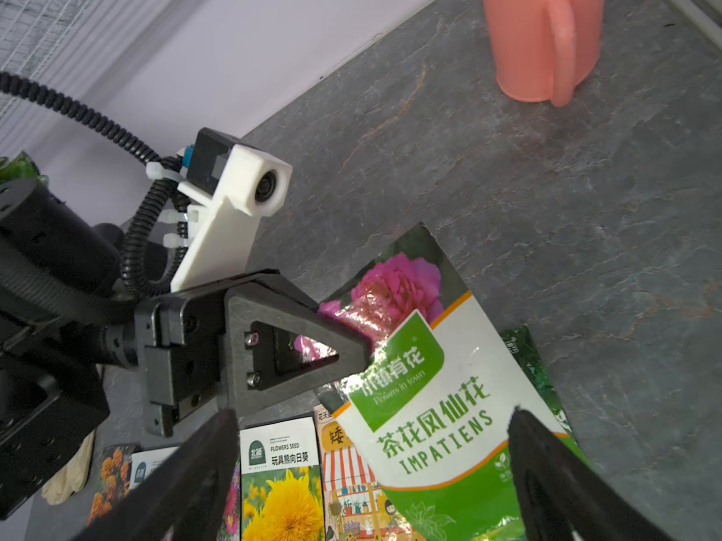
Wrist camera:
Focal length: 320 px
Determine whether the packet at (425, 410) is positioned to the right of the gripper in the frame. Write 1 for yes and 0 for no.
1
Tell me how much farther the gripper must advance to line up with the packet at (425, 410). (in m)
0.043 meters
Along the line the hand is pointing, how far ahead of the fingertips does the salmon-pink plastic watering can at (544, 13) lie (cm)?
23.3 centimeters
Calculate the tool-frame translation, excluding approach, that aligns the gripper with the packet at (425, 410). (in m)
right: 0.026 meters, then down: 0.046 meters
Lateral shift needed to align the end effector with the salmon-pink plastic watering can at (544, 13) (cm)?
right: 13.3 centimeters
